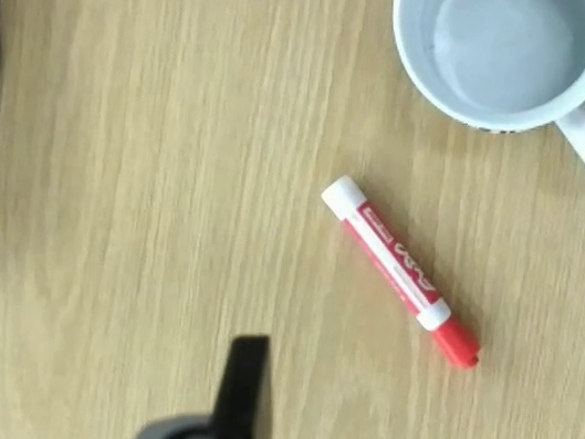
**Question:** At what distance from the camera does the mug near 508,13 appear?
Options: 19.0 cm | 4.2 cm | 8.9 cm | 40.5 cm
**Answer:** 40.5 cm

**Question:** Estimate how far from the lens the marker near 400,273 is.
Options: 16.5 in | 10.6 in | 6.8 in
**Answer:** 16.5 in

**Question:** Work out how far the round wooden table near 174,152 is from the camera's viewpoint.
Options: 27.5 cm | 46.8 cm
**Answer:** 46.8 cm

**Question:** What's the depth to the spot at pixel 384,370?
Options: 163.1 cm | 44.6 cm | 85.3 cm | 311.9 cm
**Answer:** 44.6 cm

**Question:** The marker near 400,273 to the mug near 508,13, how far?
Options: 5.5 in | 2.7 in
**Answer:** 5.5 in

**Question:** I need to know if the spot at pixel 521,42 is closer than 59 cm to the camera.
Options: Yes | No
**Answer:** Yes

